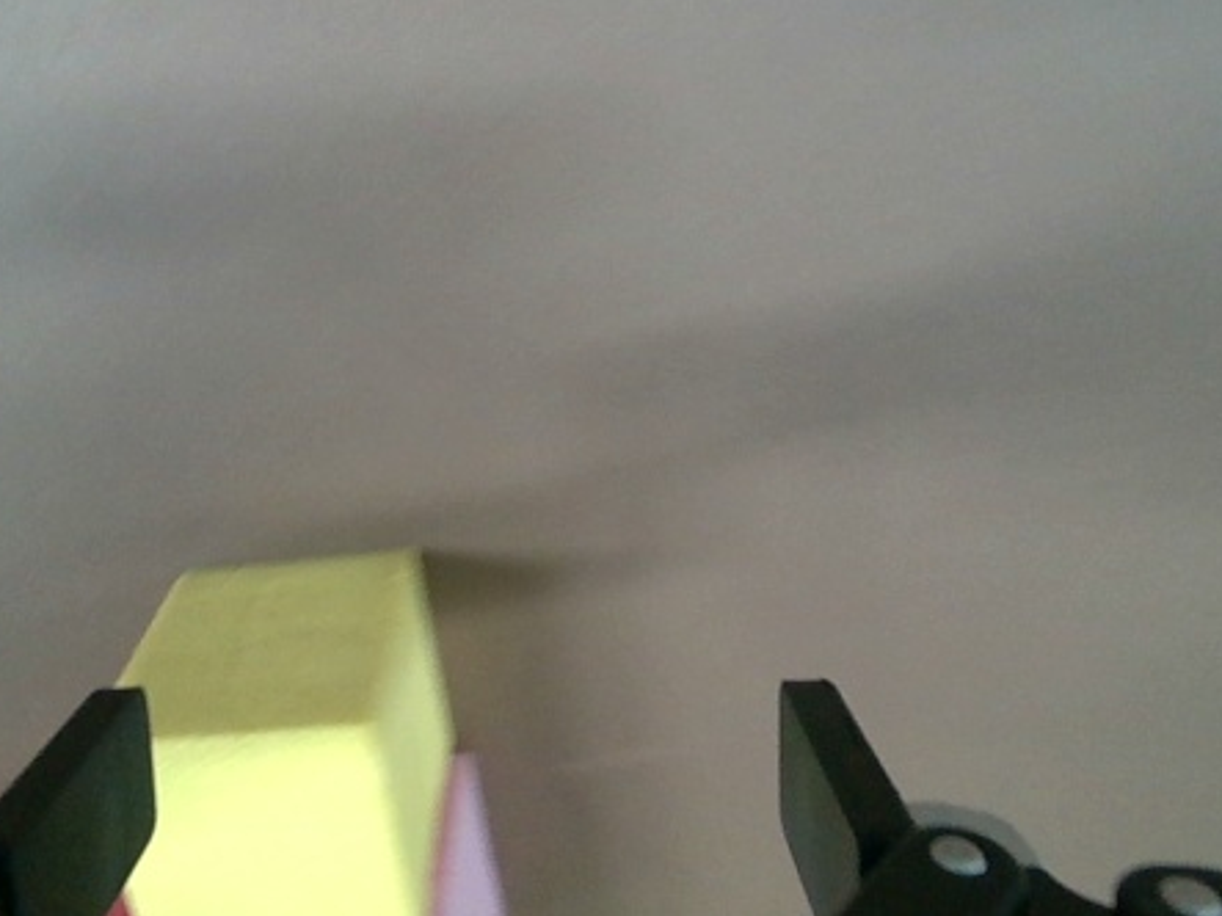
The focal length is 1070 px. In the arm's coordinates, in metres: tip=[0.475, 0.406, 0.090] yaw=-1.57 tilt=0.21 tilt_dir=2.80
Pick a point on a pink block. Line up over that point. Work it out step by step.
Pink block: at (473, 870)
Spot straight below the gripper: (516, 438)
Offset right in the image ≈ -0.012 m
Offset up in the image ≈ -0.114 m
Image right, in the arm's axes = (cos(yaw), sin(yaw)) = (cos(-1.57), sin(-1.57)) = (0.001, -1.000)
Image up, in the arm's axes = (-sin(yaw), cos(yaw)) = (1.000, 0.001)
Move = offset right × image right + offset up × image up = -0.012 × (0.001, -1.000) + (-0.114) × (1.000, 0.001) = (-0.114, 0.012) m
New position = tip + move = (0.475, 0.406) + (-0.114, 0.012) = (0.361, 0.418) m
Length of the move = √((-0.114)² + 0.012²) = 0.115 m
Lined up already (within 0.02 m)? 0.115 ≥ 0.02, so no
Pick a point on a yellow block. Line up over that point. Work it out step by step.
Yellow block: at (291, 677)
Spot straight below the gripper: (516, 438)
Offset right in the image ≈ -0.043 m
Offset up in the image ≈ -0.031 m
Image right, in the arm's axes = (cos(yaw), sin(yaw)) = (cos(-1.57), sin(-1.57)) = (0.001, -1.000)
Image up, in the arm's axes = (-sin(yaw), cos(yaw)) = (1.000, 0.001)
Move = offset right × image right + offset up × image up = -0.043 × (0.001, -1.000) + (-0.031) × (1.000, 0.001) = (-0.031, 0.043) m
New position = tip + move = (0.475, 0.406) + (-0.031, 0.043) = (0.444, 0.449) m
Length of the move = √((-0.031)² + 0.043²) = 0.053 m
Lined up already (within 0.02 m)? 0.053 ≥ 0.02, so no
